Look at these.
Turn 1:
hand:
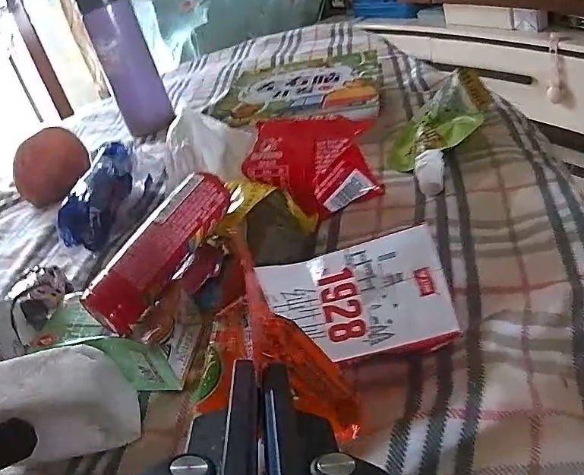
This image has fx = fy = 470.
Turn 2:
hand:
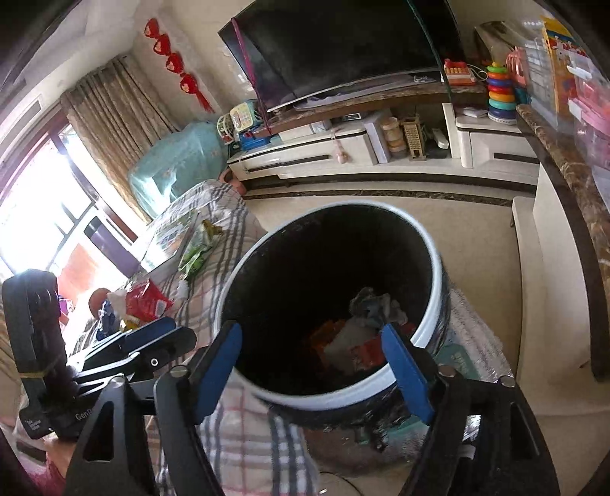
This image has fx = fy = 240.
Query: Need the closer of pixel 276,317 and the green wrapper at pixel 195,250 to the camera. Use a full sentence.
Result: From the camera's viewpoint, the closer of pixel 276,317 and the green wrapper at pixel 195,250 is pixel 276,317.
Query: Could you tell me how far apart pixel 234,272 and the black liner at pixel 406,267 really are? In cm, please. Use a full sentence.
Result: distance from pixel 234,272 to the black liner at pixel 406,267 is roughly 17.0 cm
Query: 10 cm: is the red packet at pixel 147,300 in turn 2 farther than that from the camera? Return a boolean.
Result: true
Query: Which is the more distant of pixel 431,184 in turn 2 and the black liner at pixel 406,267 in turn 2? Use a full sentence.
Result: Comparing the black liner at pixel 406,267 in turn 2 and pixel 431,184 in turn 2, the more distant object is pixel 431,184 in turn 2.
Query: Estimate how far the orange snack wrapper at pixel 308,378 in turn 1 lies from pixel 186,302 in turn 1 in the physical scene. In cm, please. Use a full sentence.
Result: Pixel 186,302 in turn 1 and the orange snack wrapper at pixel 308,378 in turn 1 sit about 9.2 cm from each other.
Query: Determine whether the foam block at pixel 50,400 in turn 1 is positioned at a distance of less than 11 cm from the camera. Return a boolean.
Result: false
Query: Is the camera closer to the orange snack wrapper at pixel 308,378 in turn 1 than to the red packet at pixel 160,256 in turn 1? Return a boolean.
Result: true
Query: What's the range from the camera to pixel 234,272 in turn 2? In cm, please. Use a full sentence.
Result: The depth of pixel 234,272 in turn 2 is 22.6 cm.
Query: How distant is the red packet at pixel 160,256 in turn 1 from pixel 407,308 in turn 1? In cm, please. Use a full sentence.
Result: The real-world distance between pixel 407,308 in turn 1 and the red packet at pixel 160,256 in turn 1 is approximately 10.3 cm.
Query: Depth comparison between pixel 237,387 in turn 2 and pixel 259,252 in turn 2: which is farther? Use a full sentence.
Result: In terms of distance to the camera, between pixel 237,387 in turn 2 and pixel 259,252 in turn 2 the larger belongs to pixel 259,252 in turn 2.
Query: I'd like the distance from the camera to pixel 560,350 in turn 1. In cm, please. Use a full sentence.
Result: Seen from the camera, pixel 560,350 in turn 1 lies at a depth of 15.8 cm.
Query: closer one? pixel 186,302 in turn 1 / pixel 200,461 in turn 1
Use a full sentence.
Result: Measured from the camera, the closer of pixel 186,302 in turn 1 and pixel 200,461 in turn 1 is pixel 200,461 in turn 1.
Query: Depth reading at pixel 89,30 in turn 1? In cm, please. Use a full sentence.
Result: Pixel 89,30 in turn 1 is at a depth of 42.8 cm.
